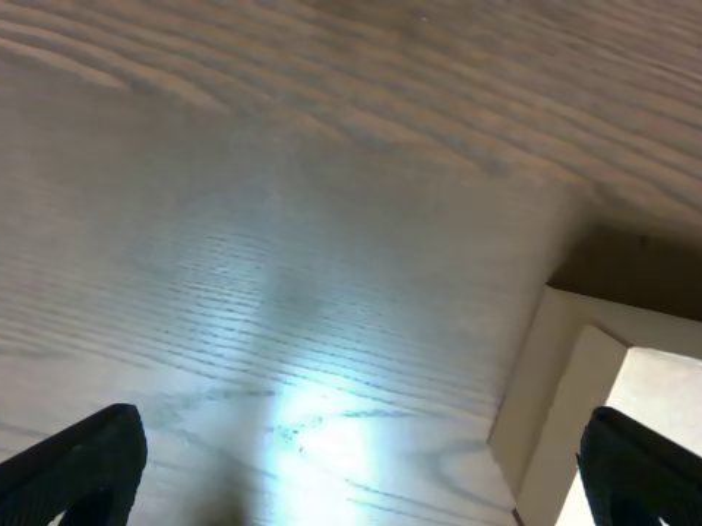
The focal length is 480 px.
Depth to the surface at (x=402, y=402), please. ~0.348 meters
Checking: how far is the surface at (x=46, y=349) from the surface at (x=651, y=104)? ~0.434 meters
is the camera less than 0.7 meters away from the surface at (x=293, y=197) yes
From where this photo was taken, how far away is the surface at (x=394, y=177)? ~0.306 meters
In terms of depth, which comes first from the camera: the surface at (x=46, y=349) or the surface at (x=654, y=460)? the surface at (x=654, y=460)
